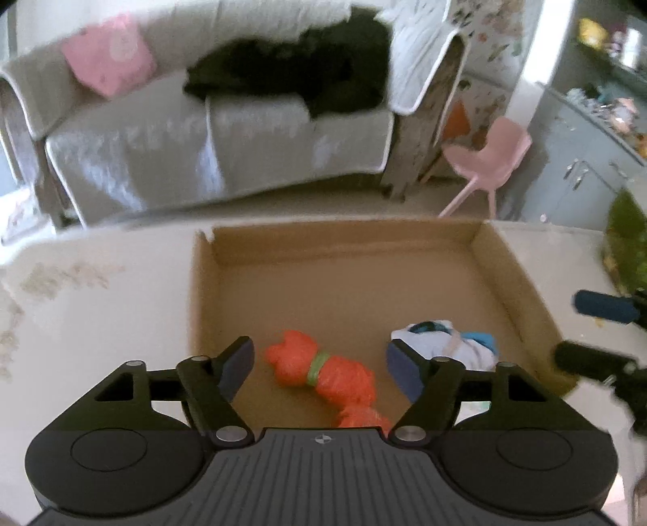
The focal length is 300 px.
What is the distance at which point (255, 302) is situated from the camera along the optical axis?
10.61 inches

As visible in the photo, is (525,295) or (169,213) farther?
(169,213)

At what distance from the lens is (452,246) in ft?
1.150

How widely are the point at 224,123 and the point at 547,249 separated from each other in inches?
33.27

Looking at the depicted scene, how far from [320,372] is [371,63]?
3.190 ft

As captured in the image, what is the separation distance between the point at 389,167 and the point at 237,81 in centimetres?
61.6

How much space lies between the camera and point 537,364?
0.256 m

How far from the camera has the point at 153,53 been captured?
0.871 m

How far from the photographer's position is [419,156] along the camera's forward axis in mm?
1052

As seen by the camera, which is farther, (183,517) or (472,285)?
(472,285)

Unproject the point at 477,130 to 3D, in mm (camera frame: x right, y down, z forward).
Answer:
(736, -695, 1189)

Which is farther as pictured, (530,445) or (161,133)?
(161,133)

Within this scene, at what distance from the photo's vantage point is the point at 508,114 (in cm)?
111.0

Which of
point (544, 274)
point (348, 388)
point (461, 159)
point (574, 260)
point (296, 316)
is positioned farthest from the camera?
point (461, 159)

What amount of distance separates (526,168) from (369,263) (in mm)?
1252

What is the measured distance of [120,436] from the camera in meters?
0.050

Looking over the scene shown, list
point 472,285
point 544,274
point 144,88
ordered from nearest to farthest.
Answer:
point 472,285, point 544,274, point 144,88

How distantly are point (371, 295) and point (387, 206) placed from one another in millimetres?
1005

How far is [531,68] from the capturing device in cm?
88.8

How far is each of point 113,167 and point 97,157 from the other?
0.229ft

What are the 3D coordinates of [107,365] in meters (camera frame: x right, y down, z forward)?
(-0.189, 0.078, 0.209)

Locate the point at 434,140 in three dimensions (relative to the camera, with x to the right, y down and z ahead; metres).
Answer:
(0.429, -0.521, 1.028)

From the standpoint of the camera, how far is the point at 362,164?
97.9 centimetres
